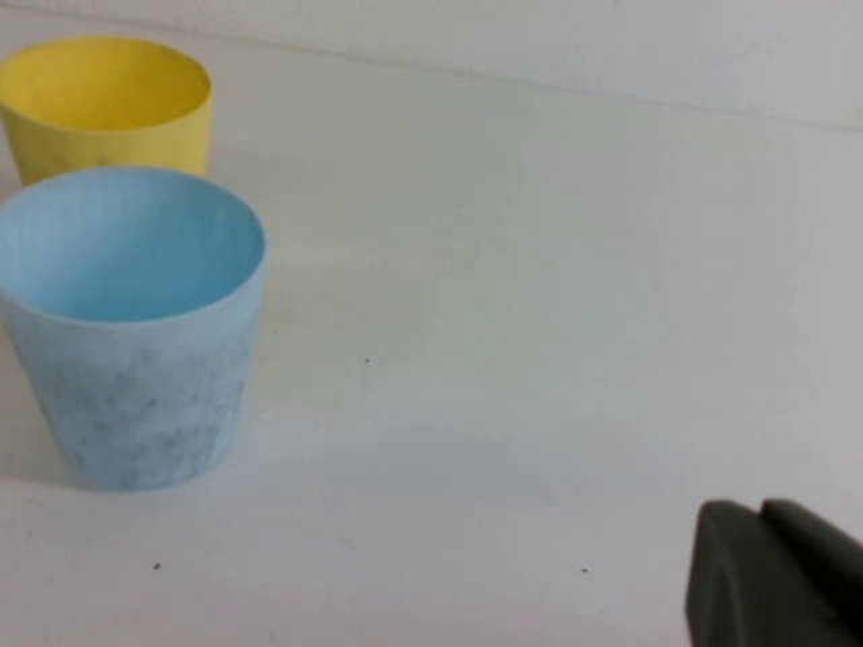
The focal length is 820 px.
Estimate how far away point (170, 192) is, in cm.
26.3
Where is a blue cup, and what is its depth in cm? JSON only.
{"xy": [130, 325], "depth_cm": 20.8}
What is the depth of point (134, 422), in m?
0.238
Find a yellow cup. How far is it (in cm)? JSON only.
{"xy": [109, 113], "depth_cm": 33.8}
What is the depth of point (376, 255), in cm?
38.6
